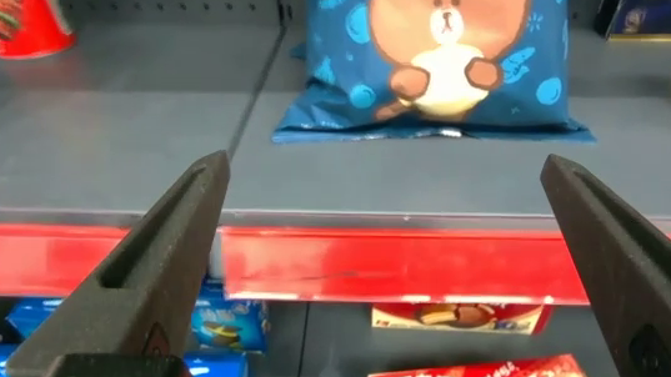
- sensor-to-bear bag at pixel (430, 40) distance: 0.209 meters
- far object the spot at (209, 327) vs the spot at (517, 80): the spot at (209, 327)
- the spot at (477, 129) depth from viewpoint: 0.249 meters
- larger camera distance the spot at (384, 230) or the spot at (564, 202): the spot at (384, 230)
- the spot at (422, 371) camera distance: 0.437 meters
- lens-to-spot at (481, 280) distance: 0.206 meters
